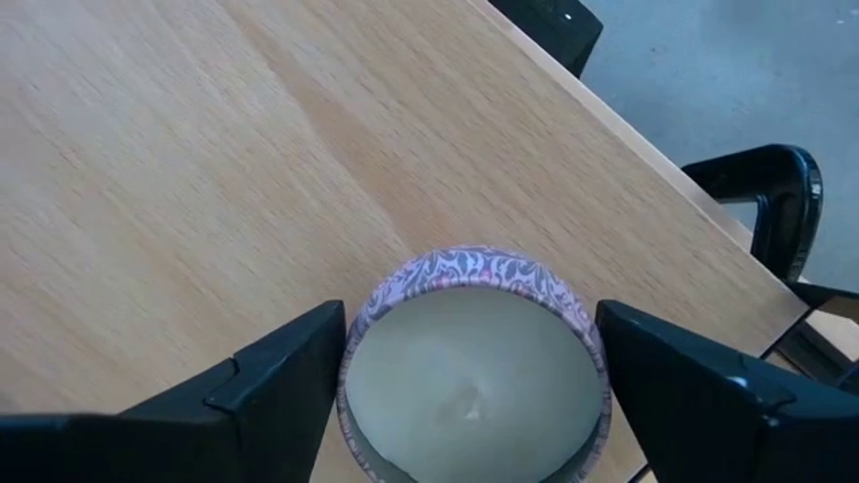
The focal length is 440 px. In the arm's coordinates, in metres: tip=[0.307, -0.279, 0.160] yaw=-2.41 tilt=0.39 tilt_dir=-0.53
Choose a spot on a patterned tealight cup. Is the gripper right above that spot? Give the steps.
Patterned tealight cup: at (469, 362)
Spot straight below the gripper: (479, 315)
Gap right in the image ≈ -0.002 m
Gap up in the image ≈ -0.008 m
Image right, in the arm's axes = (cos(yaw), sin(yaw)) = (cos(-2.41), sin(-2.41)) = (-0.744, -0.668)
Image up, in the arm's axes = (-sin(yaw), cos(yaw)) = (0.668, -0.744)
Move = gap right * image right + gap up * image up = -0.002 * (-0.744, -0.668) + (-0.008) * (0.668, -0.744) = (-0.004, 0.007) m
Goal = tip + move = (0.307, -0.279) + (-0.004, 0.007) = (0.303, -0.272) m
Distance to move = sqrt((-0.004)^2 + 0.007^2) = 0.008 m
Lined up (within 0.02 m)? 0.008 < 0.02, so yes
